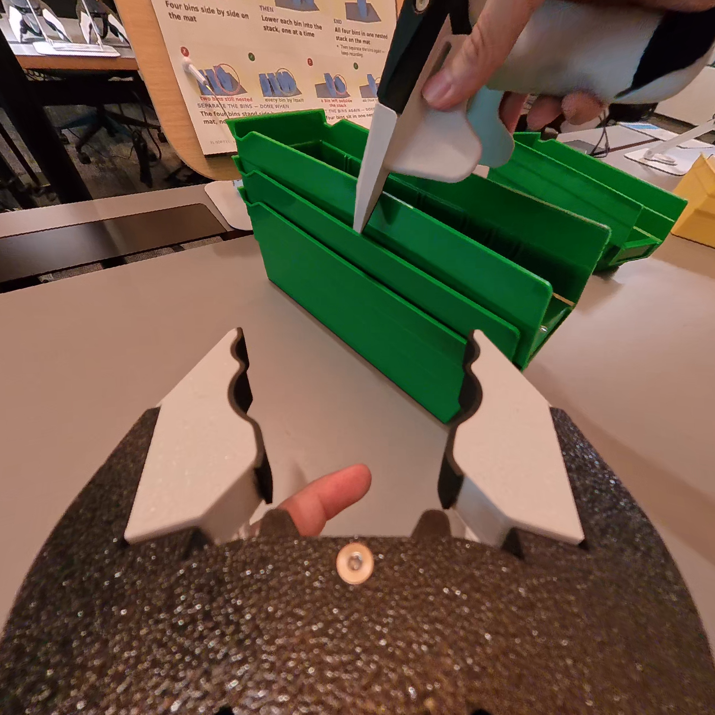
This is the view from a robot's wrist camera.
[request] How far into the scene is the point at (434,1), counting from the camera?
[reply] 4.9 inches.
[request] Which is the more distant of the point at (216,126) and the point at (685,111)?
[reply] The point at (685,111).
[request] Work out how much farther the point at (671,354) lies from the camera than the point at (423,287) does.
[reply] 6.7 inches.
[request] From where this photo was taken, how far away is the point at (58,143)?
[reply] 20.6 inches.
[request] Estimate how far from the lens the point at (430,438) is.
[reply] 10.0 inches.
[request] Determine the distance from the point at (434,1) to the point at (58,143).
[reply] 28.2 inches.
